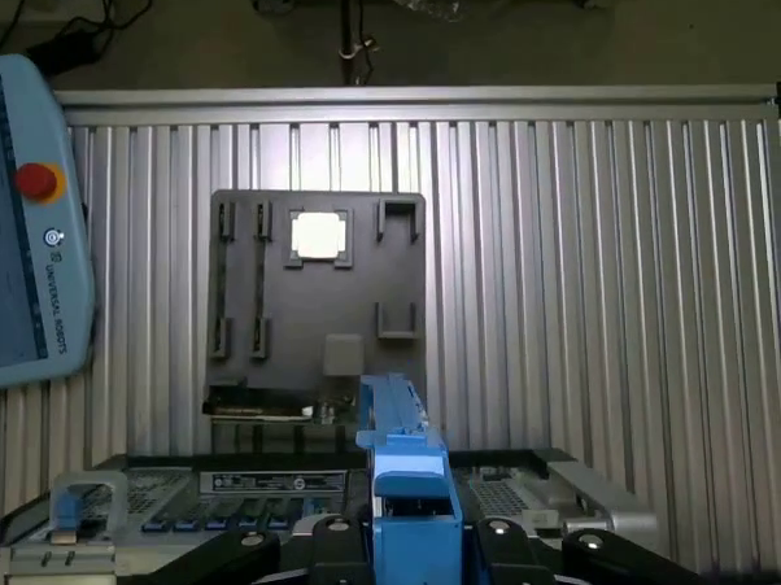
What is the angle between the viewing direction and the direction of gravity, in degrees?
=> 6 degrees
